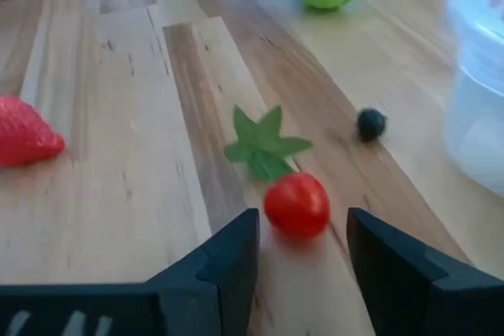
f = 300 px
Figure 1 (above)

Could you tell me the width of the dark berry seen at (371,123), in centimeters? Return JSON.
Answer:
{"answer_cm": 1.4}
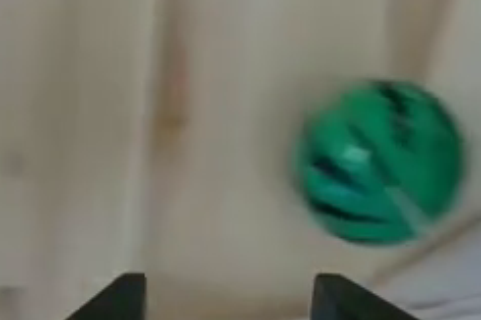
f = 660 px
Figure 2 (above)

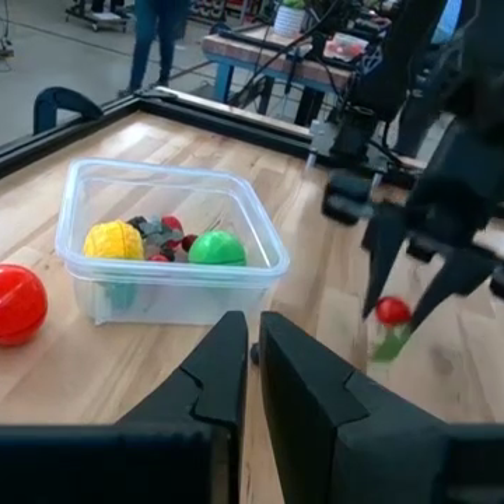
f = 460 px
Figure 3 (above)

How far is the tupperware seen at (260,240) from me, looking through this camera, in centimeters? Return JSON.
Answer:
{"answer_cm": 35.5}
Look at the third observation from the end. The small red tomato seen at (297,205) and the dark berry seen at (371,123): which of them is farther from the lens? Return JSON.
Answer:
{"answer": "dark berry"}
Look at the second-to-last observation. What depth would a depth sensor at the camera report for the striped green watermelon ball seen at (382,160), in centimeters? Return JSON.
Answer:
{"answer_cm": 21.9}
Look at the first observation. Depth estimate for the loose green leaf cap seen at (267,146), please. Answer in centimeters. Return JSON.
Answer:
{"answer_cm": 14.4}
